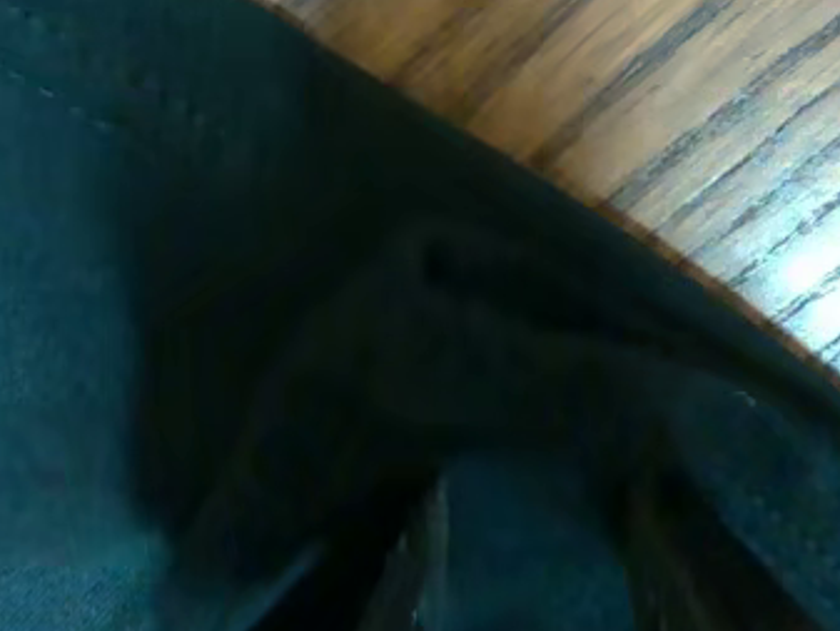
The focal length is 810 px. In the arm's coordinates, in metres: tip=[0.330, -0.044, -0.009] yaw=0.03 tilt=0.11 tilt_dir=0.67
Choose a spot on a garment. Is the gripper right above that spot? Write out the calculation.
Garment: at (130, 250)
Where the gripper would land: (534, 511)
Offset right in the picture ≈ -0.041 m
Offset up in the picture ≈ 0.034 m
Picture right, in the arm's axes = (cos(yaw), sin(yaw)) = (cos(0.03), sin(0.03)) = (1.000, 0.030)
Picture up, in the arm's axes = (-sin(yaw), cos(yaw)) = (-0.030, 1.000)
Move = offset right × picture right + offset up × picture up = -0.041 × (1.000, 0.030) + 0.034 × (-0.030, 1.000) = (-0.042, 0.033) m
Target = tip + move = (0.330, -0.044) + (-0.042, 0.033) = (0.288, -0.011) m
Length of the move = √((-0.042)² + 0.033²) = 0.053 m
Lined up (within 0.02 m)? 0.053 ≥ 0.02, so no
